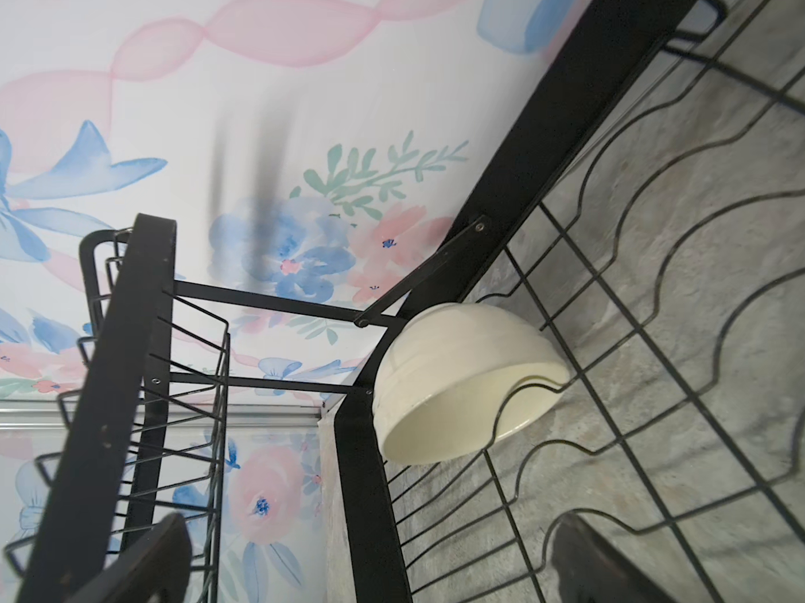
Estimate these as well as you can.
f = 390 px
* **the dish rack seen at (115,472) lateral offset:** Left by 8 cm
* **the dish rack seen at (115,472) depth value:** 12 cm
